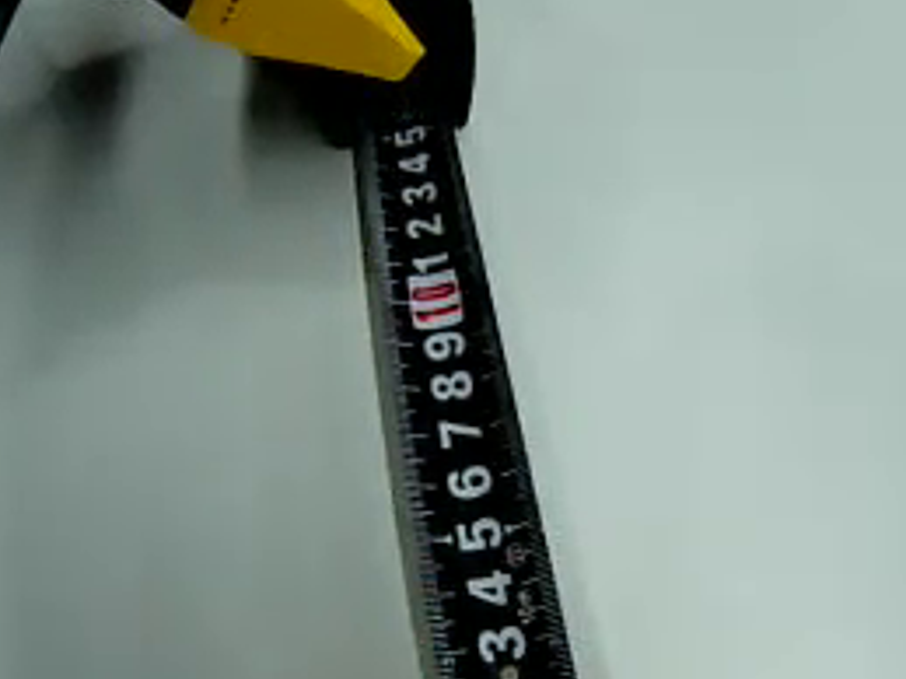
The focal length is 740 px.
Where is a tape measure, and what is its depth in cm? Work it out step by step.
Pixel: (480, 575)
Endpoints: (399, 489), (526, 462)
Span in the image = sqrt((526 - 399)^2 + (489 - 462)^2) = 130 px
Physical span: about 2.2 cm
Distance = focal length * physical span / span in the image = 740 * 2.2 / 130 = 12.5 cm
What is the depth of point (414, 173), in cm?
16.5
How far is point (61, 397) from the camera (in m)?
0.156
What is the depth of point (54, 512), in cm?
14.3
